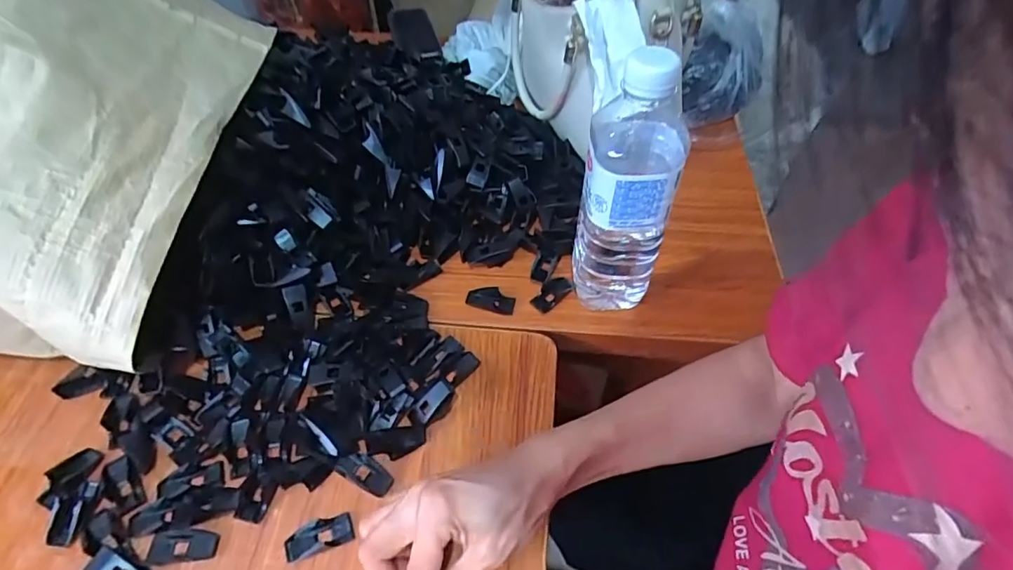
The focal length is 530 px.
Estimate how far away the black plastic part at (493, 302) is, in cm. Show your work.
Edges: (467, 293), (514, 306)
Actual span: about 4.3 cm
Apparent span = sqrt((514 - 467)^2 + (306 - 293)^2) = 49 px
Distance from the camera = focal length * actual span / apparent span = 530 * 4.3 / 49 = 46.5 cm
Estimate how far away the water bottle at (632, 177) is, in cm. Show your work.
Edges: (653, 45), (615, 310)
Actual span: about 20.0 cm
Apparent span = sqrt((653 - 615)^2 + (310 - 45)^2) = 268 px
Distance from the camera = focal length * actual span / apparent span = 530 * 20.0 / 268 = 39.6 cm
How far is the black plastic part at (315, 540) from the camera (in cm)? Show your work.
Edges: (284, 548), (353, 522)
Actual span: about 4.8 cm
Apparent span = sqrt((353 - 284)^2 + (548 - 522)^2) = 74 px
Distance from the camera = focal length * actual span / apparent span = 530 * 4.8 / 74 = 34.4 cm
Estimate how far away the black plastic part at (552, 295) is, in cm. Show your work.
Edges: (535, 308), (568, 279)
Actual span: about 3.9 cm
Apparent span = sqrt((568 - 535)^2 + (308 - 279)^2) = 44 px
Distance from the camera = focal length * actual span / apparent span = 530 * 3.9 / 44 = 47.0 cm
